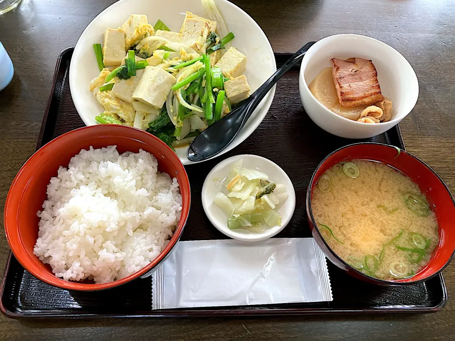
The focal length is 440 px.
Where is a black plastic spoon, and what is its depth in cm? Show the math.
Pixel: (237, 116)
Edges: (190, 160), (314, 41)
Span in pixels = sqrt((314 - 190)^2 + (160 - 41)^2) = 172 px
True span ≈ 16.1 cm
Depth = focal length * true span / span in pixels = 440 * 16.1 / 172 = 41.2 cm
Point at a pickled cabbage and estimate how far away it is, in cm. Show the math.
Pixel: (250, 200)
Edges: (229, 171), (272, 226)
Span in pixels = sqrt((272 - 229)^2 + (226 - 171)^2) = 70 px
True span ≈ 6.2 cm
Depth = focal length * true span / span in pixels = 440 * 6.2 / 70 = 39.0 cm
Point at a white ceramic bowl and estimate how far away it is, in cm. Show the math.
Pixel: (387, 77)
Edges: (300, 75), (417, 90)
Span in pixels = sqrt((417 - 300)^2 + (90 - 75)^2) = 118 px
True span ≈ 11.6 cm
Depth = focal length * true span / span in pixels = 440 * 11.6 / 118 = 43.3 cm
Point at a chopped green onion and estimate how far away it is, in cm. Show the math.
Pixel: (208, 80)
Edges: (206, 54), (211, 103)
Span in pixels = sqrt((211 - 206)^2 + (103 - 54)^2) = 49 px
True span ≈ 4.7 cm
Depth = focal length * true span / span in pixels = 440 * 4.7 / 49 = 42.2 cm
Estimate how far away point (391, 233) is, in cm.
37.7
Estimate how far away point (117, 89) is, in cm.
41.9
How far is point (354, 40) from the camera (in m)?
0.443
